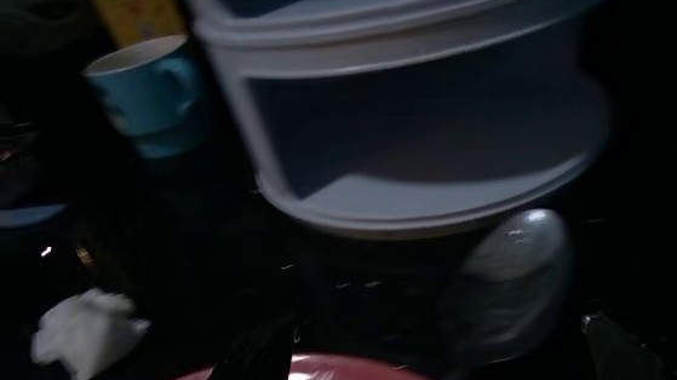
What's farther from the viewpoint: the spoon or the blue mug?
the blue mug
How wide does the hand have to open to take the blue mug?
8.0 centimetres
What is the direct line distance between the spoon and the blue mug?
31.3 centimetres
